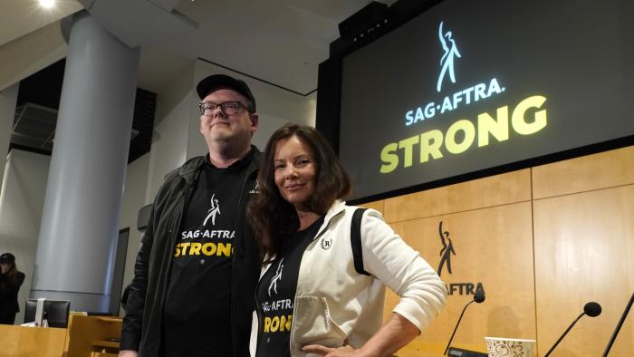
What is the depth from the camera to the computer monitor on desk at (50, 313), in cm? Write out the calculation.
Edges: (24, 310), (69, 314)
True span across the line of sight ≈ 33.5 cm
Span in pixels = sqrt((69 - 24)^2 + (314 - 310)^2) = 45 px
Focal length ≈ 550 px
Depth = focal length * true span / span in pixels = 550 * 33.5 / 45 = 409.4 cm
